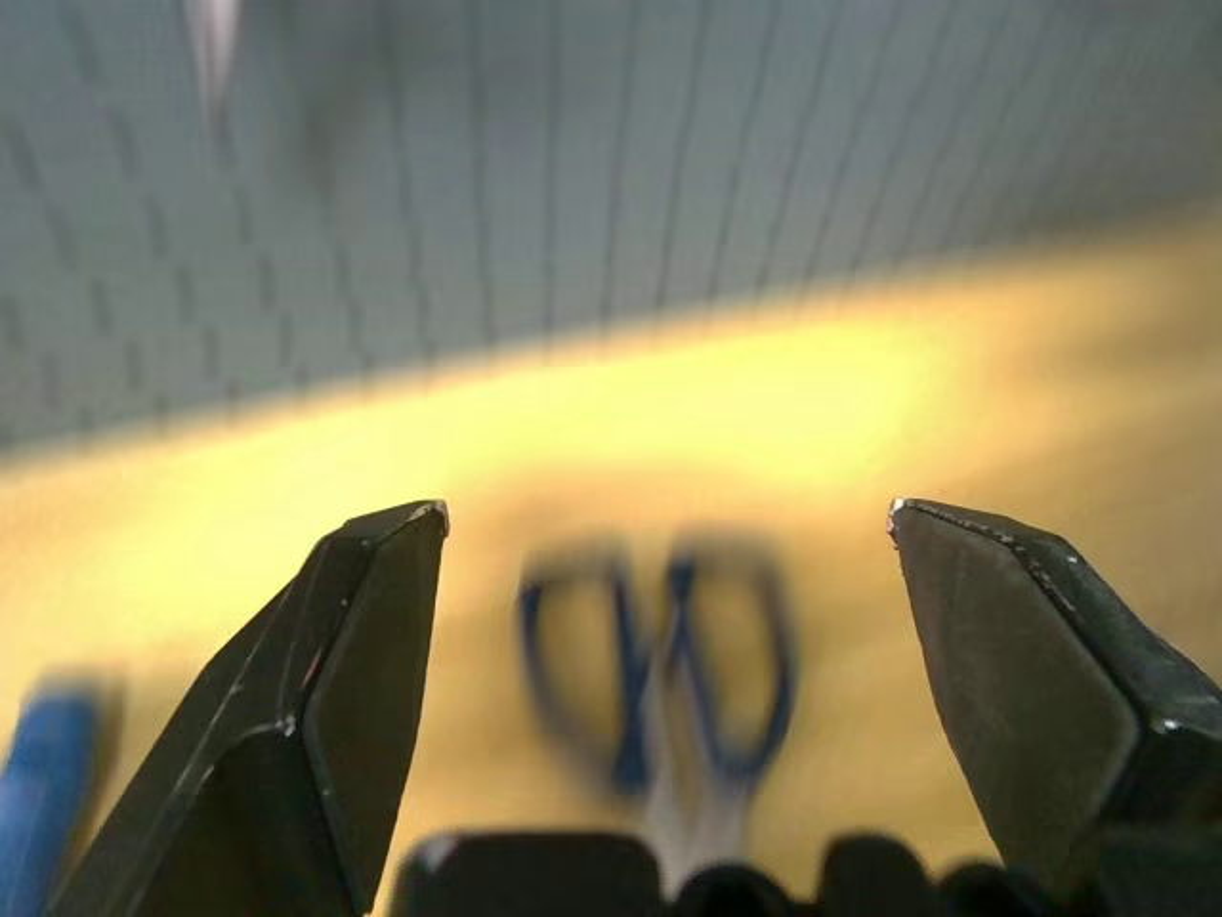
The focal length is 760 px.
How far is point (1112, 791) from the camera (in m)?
0.06
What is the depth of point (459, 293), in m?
0.31
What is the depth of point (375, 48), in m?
0.23
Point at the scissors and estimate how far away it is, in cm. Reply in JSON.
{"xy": [690, 841], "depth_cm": 19.3}
